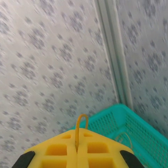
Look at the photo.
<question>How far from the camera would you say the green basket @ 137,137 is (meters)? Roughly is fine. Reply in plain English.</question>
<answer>The depth of the green basket @ 137,137 is 0.46 m.</answer>
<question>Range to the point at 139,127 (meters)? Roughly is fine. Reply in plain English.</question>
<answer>In this image, the depth of the point at 139,127 is roughly 0.44 m.</answer>
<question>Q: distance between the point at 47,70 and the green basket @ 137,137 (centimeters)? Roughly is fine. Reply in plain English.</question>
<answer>Going straight from the point at 47,70 to the green basket @ 137,137 covers 36 cm.</answer>
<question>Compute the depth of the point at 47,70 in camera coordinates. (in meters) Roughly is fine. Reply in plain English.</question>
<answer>From where the picture was taken, the point at 47,70 is about 0.38 m away.</answer>
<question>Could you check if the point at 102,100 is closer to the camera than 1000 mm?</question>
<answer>Yes</answer>
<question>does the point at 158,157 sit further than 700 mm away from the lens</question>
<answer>No</answer>
